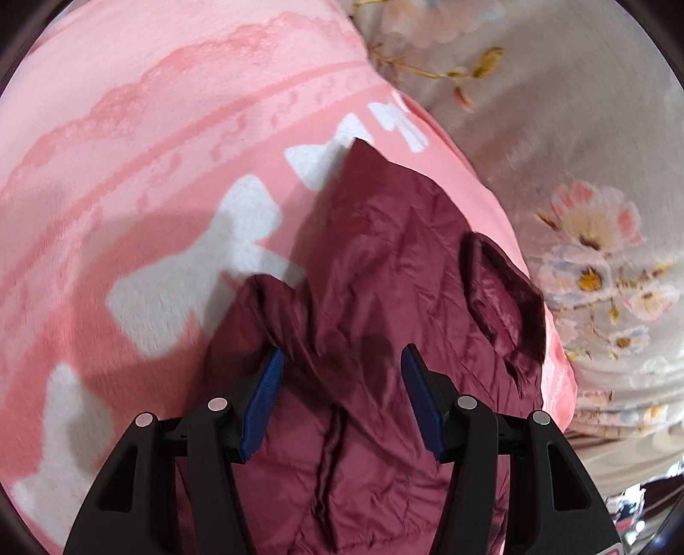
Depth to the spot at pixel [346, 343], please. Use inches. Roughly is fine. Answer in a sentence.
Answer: The spot at pixel [346, 343] lies at roughly 5 inches from the camera.
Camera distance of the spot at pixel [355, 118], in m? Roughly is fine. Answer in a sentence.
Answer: The camera sees the spot at pixel [355, 118] at a depth of 0.23 meters.
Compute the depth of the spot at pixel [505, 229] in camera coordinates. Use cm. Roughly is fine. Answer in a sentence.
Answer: From the viewpoint of this photo, the spot at pixel [505, 229] is 39 centimeters away.
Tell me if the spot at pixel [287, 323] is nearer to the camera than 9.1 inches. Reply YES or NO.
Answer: YES
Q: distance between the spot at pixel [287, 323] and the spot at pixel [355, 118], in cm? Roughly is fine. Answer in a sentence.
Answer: The distance from the spot at pixel [287, 323] to the spot at pixel [355, 118] is 22 centimeters.
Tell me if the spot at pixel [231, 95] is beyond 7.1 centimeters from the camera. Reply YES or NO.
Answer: YES
